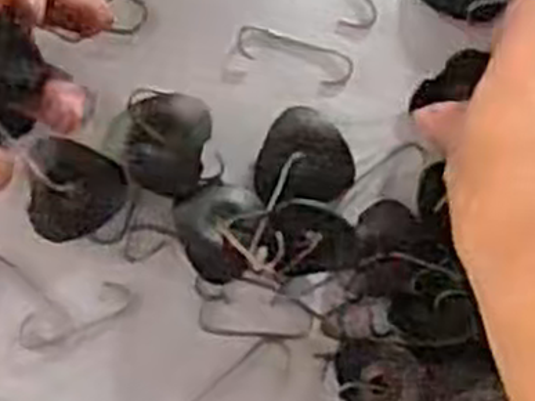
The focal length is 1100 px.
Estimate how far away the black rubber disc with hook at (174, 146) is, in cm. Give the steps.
Opposite edges: (174, 92), (174, 201)
True size ≈ 3.9 cm
Size in the image = 201 - 92 = 109 px
Distance = focal length × true size / size in the image = 1100 × 3.9 / 109 = 39.4 cm
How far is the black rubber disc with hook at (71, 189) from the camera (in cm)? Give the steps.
Opposite edges: (64, 137), (64, 243)
True size ≈ 3.8 cm
Size in the image = 243 - 137 = 106 px
Distance = focal length × true size / size in the image = 1100 × 3.8 / 106 = 39.4 cm
